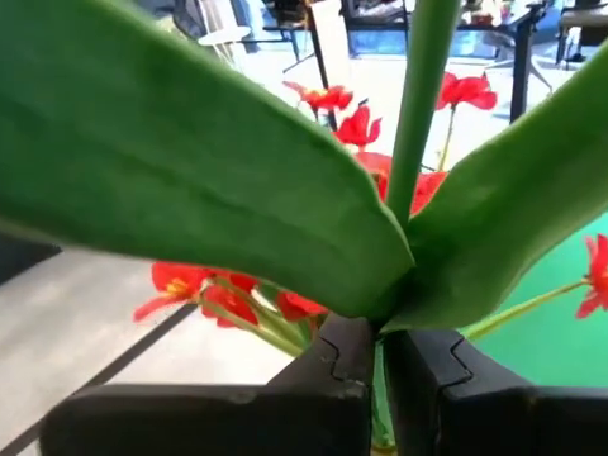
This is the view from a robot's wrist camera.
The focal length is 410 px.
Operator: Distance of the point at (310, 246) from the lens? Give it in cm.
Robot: 7.6 centimeters
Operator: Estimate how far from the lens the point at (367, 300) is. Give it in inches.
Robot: 3.4 inches
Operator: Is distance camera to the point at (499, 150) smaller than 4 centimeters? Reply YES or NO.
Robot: NO
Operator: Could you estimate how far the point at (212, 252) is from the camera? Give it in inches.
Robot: 2.7 inches
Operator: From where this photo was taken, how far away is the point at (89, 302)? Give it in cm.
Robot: 227.1 centimeters
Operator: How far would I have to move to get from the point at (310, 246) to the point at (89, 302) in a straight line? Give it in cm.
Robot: 250.2 centimeters
